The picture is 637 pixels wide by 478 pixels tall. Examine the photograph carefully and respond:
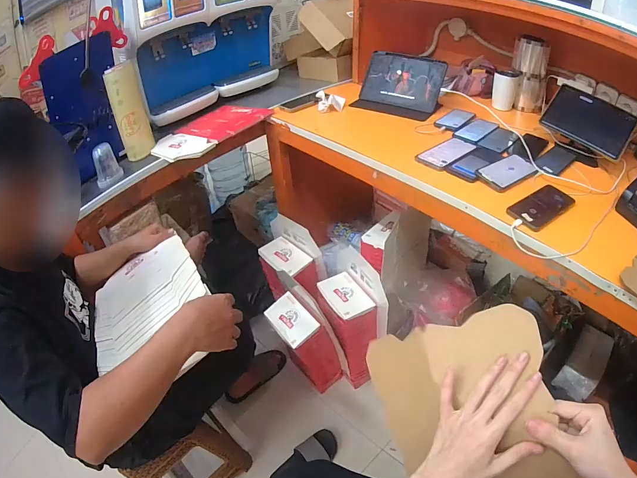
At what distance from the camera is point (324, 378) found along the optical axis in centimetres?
125.3

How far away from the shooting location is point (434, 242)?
1.54 metres

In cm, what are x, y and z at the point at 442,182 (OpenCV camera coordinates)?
(26.0, -12.4, 73.9)

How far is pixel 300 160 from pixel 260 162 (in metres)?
0.96

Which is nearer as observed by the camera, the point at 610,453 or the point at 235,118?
the point at 610,453

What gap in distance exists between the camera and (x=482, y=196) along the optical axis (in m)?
0.68

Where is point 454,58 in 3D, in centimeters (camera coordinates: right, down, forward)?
(53.1, -80.2, 136.0)

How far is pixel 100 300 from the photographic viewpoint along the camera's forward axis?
80.5 centimetres

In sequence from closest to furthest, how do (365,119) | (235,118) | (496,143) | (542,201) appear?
(542,201)
(496,143)
(365,119)
(235,118)

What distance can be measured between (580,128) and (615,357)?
83.8 centimetres

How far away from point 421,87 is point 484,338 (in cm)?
93.7

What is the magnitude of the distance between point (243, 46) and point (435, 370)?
4.754 ft

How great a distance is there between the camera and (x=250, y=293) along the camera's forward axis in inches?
61.04

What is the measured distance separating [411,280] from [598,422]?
846 mm

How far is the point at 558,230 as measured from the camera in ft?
1.92

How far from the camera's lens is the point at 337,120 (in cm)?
104.1

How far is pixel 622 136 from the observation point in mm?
697

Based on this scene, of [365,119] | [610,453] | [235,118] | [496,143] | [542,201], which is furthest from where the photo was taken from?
[235,118]

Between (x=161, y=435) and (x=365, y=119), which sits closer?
(x=161, y=435)

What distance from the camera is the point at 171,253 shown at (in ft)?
2.73

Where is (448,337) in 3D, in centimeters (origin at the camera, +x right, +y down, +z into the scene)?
(13.6, 10.4, 35.6)

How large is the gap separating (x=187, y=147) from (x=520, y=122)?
3.422 ft

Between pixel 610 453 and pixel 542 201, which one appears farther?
pixel 542 201
